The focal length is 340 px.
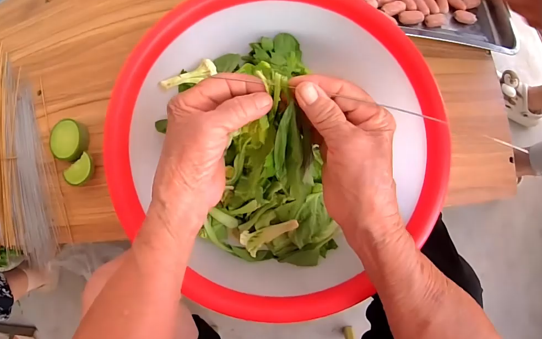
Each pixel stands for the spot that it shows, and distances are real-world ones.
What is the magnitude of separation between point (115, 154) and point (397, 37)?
0.34m

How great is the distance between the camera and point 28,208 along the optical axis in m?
0.44

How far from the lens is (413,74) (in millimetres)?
347

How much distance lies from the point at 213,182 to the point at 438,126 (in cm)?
25.1

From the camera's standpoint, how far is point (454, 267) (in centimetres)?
31.0

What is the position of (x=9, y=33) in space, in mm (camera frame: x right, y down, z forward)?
(-474, -276, 461)

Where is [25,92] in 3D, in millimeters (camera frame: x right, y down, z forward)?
(-404, -142, 451)

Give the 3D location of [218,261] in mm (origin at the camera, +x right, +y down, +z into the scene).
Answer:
(-65, 116, 414)

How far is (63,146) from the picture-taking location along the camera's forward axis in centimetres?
42.5

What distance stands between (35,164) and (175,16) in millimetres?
329

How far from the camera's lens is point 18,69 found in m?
0.45

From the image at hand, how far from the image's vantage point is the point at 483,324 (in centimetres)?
23.2

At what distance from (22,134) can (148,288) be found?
40.4 cm

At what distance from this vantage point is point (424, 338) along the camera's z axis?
9.34 inches

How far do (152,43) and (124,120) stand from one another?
92mm

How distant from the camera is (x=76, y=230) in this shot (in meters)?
0.44

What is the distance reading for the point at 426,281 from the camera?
9.51 inches
